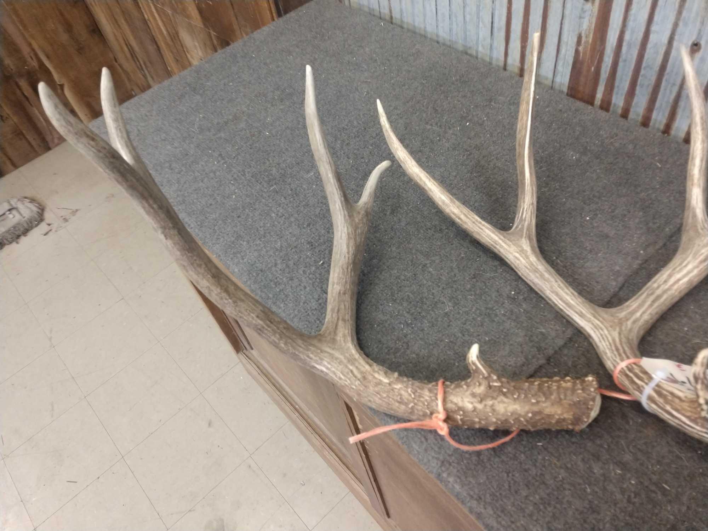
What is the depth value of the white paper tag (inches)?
about 20.0 inches
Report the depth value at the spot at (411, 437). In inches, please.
about 22.4 inches
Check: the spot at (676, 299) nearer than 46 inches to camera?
yes
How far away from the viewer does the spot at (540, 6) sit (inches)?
about 29.6 inches
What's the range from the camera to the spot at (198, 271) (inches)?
about 20.5 inches
